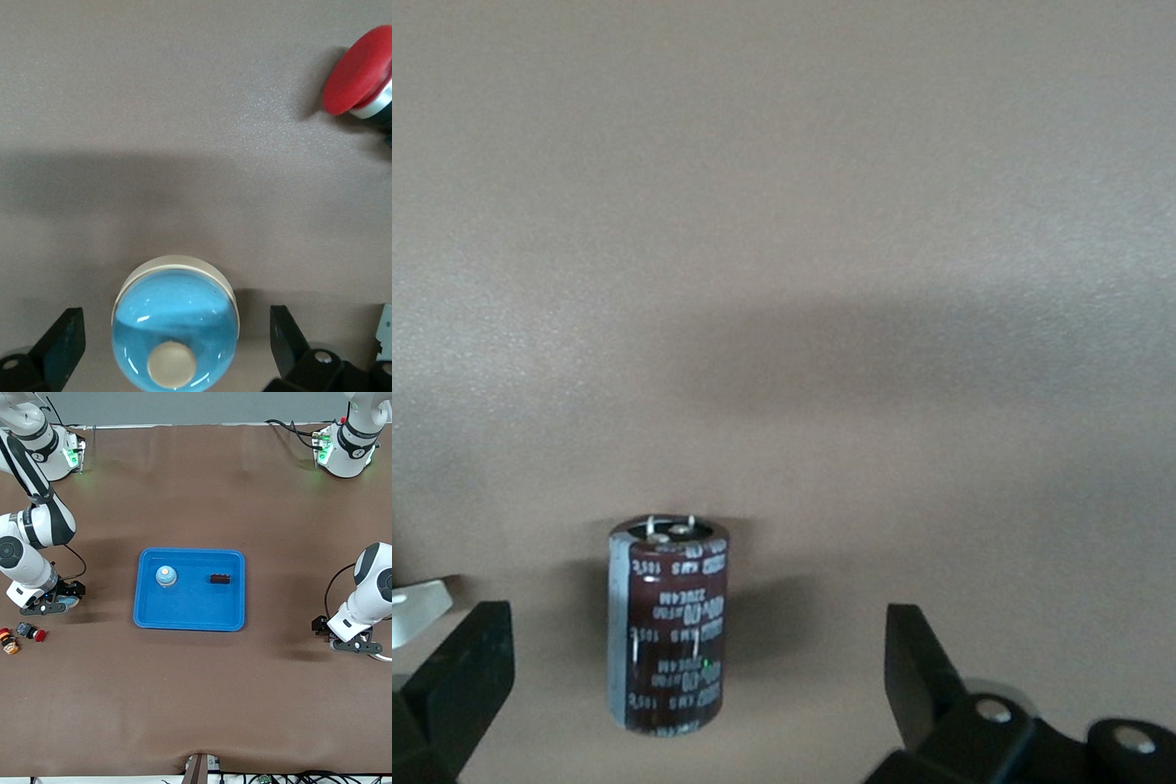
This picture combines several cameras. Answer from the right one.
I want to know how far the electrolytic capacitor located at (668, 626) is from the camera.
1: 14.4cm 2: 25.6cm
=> 1
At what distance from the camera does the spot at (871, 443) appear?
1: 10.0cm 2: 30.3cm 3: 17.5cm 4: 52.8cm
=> 3
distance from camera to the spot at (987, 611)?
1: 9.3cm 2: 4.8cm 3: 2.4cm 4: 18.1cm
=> 4
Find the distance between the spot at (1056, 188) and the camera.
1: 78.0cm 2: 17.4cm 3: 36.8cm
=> 2
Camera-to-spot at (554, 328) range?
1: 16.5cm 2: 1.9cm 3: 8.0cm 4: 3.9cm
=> 1
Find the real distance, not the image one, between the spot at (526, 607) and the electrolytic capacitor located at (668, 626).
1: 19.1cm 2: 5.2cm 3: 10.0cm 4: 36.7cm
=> 2
